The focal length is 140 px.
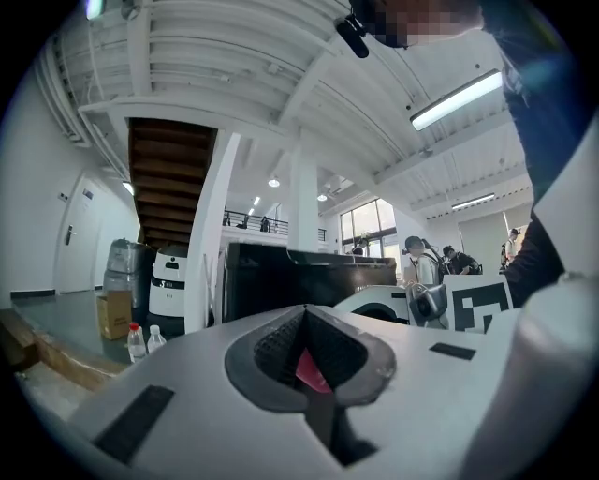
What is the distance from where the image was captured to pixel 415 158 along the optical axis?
1.695 metres

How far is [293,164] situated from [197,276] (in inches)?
60.55

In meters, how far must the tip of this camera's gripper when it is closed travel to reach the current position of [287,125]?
1.820

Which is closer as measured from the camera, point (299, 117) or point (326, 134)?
point (299, 117)

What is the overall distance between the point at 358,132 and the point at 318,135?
54.5 cm

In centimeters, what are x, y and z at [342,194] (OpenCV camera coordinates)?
(207.2, -221.7, 704.4)

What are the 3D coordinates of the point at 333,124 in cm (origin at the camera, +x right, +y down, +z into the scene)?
(39.6, -142.3, 148.5)

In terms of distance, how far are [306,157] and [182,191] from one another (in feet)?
6.085

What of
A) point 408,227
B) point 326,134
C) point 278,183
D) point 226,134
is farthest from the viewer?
point 278,183

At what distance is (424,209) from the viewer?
123.94 inches

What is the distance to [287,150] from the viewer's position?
1650 millimetres

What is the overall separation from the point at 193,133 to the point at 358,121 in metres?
2.056

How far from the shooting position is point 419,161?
5.375 ft

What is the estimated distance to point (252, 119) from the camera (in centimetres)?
120.5

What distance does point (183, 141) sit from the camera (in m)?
1.301

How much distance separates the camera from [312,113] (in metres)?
1.365

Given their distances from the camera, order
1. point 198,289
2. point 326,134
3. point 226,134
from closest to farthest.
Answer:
point 198,289 → point 226,134 → point 326,134

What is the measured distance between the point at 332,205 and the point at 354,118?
6.370 meters

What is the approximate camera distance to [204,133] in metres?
1.317

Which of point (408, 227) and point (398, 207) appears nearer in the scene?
point (398, 207)

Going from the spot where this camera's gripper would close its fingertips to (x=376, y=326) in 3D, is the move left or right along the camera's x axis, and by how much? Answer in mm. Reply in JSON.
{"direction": "right", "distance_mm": 36}

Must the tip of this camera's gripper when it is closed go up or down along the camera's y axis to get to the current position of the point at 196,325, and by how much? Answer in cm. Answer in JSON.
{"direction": "down", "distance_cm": 64.5}

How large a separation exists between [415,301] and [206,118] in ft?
6.567

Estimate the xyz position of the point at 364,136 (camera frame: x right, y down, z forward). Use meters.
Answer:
(0.856, -1.385, 1.613)

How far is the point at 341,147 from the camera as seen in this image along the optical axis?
6.094 feet

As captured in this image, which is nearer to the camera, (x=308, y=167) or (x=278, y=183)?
(x=308, y=167)

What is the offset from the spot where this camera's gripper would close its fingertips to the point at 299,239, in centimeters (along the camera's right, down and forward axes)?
(-2.7, -3.3, 112.0)
